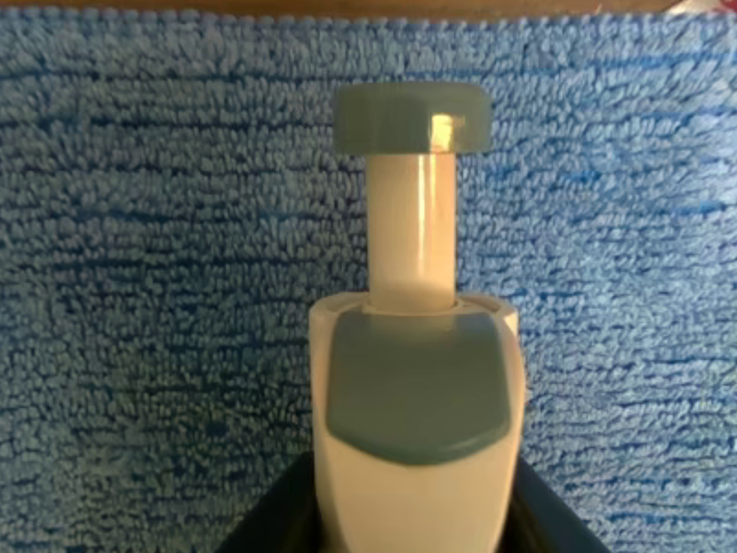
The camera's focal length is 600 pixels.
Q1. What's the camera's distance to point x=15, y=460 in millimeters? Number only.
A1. 107

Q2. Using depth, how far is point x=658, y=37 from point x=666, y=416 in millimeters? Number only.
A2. 66

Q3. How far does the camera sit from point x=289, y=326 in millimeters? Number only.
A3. 104

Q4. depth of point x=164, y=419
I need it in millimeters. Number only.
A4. 106

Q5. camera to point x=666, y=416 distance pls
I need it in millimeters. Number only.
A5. 106

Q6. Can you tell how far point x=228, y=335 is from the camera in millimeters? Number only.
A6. 104

